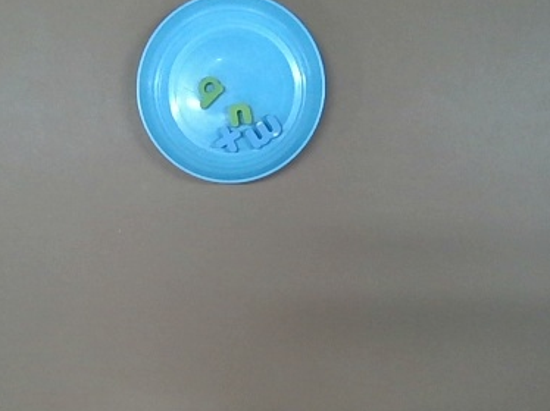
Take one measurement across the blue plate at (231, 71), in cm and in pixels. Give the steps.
True size ≈ 19.8 cm
Opposite edges: (137, 87), (324, 87)
Size in pixels = 324 - 137 = 187 px
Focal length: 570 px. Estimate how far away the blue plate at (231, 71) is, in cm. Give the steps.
Depth = focal length * true size / size in pixels = 570 * 19.8 / 187 = 60.4 cm
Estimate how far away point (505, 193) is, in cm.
63.3
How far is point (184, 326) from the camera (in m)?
0.662
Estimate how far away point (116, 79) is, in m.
0.628
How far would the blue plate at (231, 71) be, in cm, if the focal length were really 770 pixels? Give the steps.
Depth = focal length * true size / size in pixels = 770 * 19.8 / 187 = 81.5 cm
